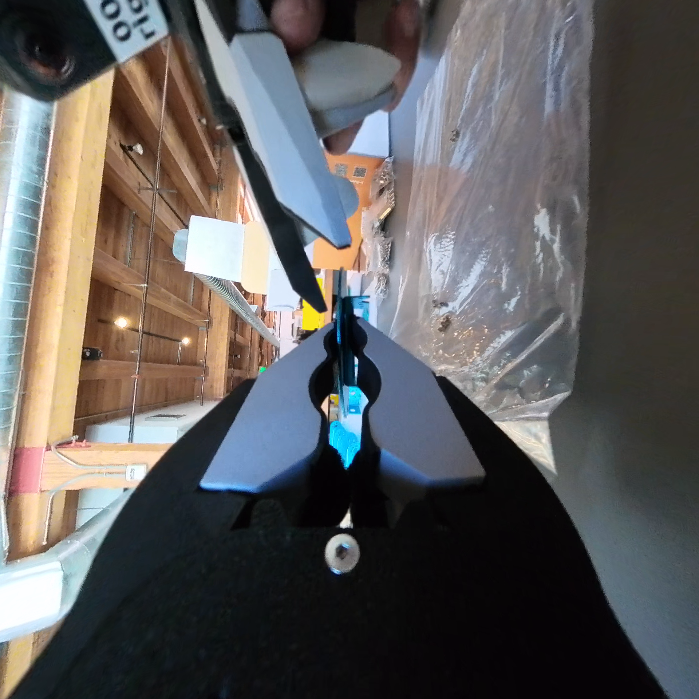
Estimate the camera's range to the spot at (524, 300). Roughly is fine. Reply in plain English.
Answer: Looking through the camera, the spot at (524, 300) is about 128 mm away.
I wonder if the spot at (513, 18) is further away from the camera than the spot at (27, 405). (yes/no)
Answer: No
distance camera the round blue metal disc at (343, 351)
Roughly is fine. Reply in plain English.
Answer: Looking through the camera, the round blue metal disc at (343, 351) is about 132 mm away.
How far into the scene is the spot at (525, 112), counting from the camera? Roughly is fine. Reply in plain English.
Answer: The z-distance from the camera to the spot at (525, 112) is 133 mm.
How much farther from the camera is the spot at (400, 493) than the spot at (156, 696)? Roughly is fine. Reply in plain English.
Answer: The spot at (400, 493) is farther from the camera than the spot at (156, 696) by 33 mm.
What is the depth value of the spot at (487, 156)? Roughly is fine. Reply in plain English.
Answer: From the lens, the spot at (487, 156) is about 160 mm away.
